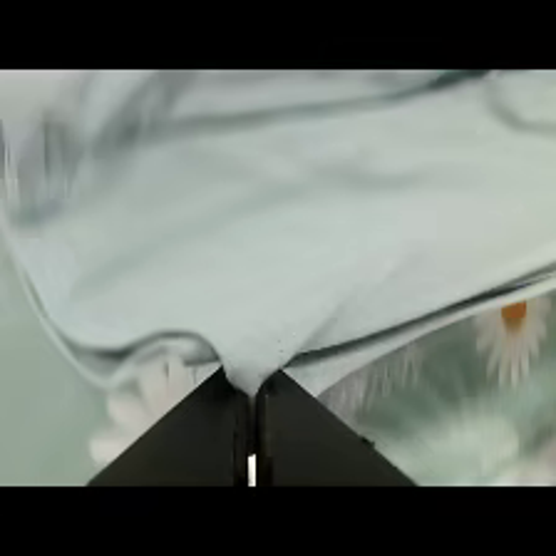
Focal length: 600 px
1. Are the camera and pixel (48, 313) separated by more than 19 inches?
no
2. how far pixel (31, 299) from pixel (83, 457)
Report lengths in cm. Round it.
~8 centimeters
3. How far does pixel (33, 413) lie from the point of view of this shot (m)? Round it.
~0.26 meters
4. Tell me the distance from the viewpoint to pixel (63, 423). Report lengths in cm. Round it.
~26 centimeters
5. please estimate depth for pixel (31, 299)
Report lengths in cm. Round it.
~25 centimeters
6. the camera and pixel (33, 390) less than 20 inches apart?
yes
